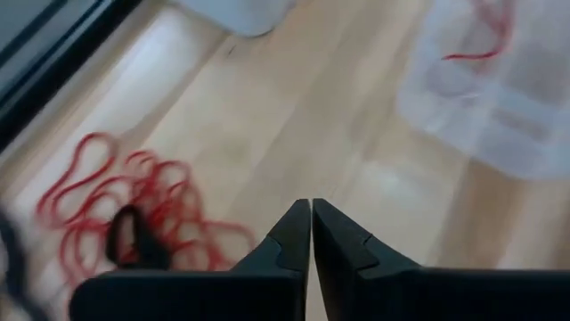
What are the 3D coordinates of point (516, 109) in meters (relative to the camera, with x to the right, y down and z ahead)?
(0.180, -0.043, 0.224)

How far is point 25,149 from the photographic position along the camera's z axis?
0.755ft

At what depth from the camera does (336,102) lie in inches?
9.17

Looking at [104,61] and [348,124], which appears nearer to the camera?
[348,124]

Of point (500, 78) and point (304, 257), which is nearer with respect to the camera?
point (304, 257)

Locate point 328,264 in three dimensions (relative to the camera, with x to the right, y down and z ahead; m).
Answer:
(0.012, 0.028, 0.081)

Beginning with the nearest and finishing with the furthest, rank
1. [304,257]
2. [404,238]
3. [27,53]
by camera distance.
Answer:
1. [304,257]
2. [404,238]
3. [27,53]

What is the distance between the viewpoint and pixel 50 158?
0.227m

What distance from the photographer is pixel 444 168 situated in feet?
0.698

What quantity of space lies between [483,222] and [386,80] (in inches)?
5.03

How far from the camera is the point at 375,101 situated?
23.2cm

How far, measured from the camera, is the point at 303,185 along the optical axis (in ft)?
0.702

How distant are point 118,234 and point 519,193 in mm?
290

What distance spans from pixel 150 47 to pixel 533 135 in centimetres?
32.2

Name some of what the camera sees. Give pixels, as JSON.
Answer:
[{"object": "clear basket", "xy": [499, 89]}]

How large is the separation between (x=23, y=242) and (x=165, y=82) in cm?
15.8

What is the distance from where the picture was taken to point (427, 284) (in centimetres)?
3.6

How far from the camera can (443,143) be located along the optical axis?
219 millimetres
